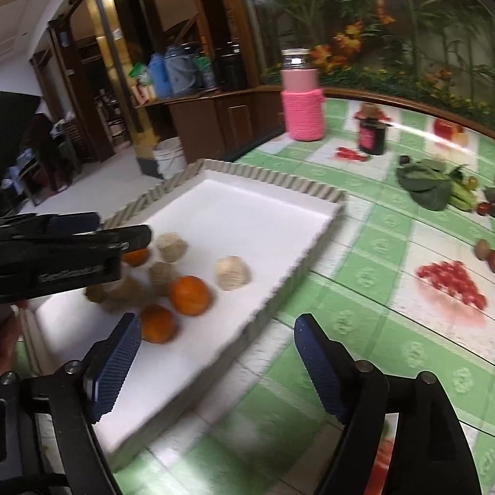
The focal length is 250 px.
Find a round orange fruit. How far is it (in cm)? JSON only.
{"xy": [190, 298], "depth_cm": 19.0}
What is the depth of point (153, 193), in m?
0.320
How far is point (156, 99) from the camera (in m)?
1.574
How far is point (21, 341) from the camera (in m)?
0.198
